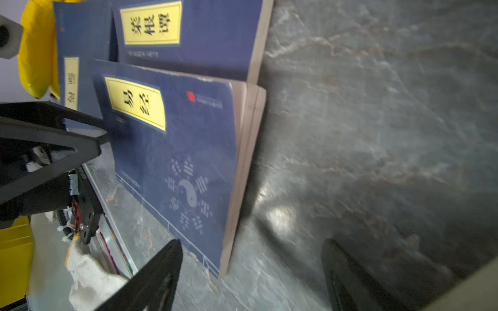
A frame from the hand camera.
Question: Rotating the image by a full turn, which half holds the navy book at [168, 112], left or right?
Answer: left

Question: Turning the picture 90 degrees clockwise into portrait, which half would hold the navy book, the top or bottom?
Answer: top

